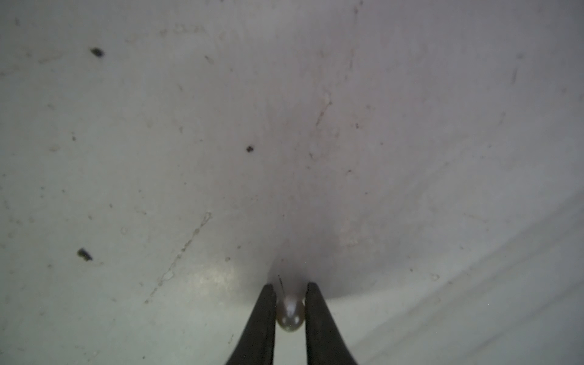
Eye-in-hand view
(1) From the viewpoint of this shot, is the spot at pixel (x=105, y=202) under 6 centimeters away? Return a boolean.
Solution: False
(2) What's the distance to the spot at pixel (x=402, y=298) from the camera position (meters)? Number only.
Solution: 0.100
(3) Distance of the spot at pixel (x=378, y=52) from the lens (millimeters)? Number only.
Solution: 77
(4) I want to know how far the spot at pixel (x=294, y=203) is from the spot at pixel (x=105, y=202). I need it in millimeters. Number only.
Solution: 80
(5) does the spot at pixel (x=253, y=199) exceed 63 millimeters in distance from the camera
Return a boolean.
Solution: True
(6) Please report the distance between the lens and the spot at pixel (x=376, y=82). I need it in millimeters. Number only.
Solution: 79
